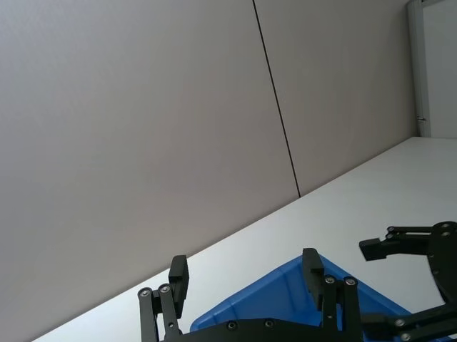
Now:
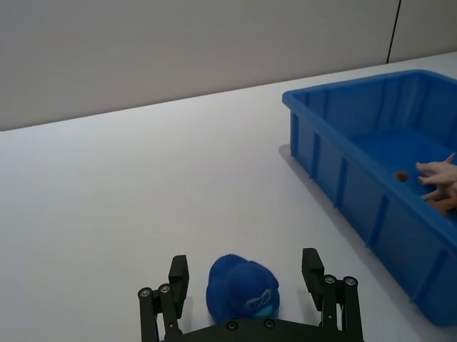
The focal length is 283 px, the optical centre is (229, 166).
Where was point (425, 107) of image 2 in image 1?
hidden
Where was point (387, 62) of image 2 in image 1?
[299, 196]
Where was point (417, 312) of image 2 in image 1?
out of view
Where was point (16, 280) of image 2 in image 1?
out of view
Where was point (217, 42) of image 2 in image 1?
[138, 237]
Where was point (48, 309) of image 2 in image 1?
out of view
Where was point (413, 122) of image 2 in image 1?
hidden
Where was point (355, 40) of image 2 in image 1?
[265, 189]
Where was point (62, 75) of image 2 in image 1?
out of view
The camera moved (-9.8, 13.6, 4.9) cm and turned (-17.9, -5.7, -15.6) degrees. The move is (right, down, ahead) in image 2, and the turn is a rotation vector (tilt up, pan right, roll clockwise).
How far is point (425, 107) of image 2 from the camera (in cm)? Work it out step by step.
In image 1: hidden, so can't triangulate
Depth by eye ≈ 31.6 cm
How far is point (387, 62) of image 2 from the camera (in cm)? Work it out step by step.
In image 1: (299, 196)
Lens distortion: small
With the camera's turn undone = (299, 196) rotated by (17.9, 5.7, 15.6) degrees = (331, 130)
Disparity in y = 130 - 62 = 68 px
Pixels from centre = 130 - 166 = -36 px
Depth = (focal length * move down - pixels from centre * move ahead) / disparity = (283 * 13.6 - (-36) * 4.9) / 68 = (3848.8 - (-176.4)) / 68 = 4025.2 / 68 = 59.2 cm
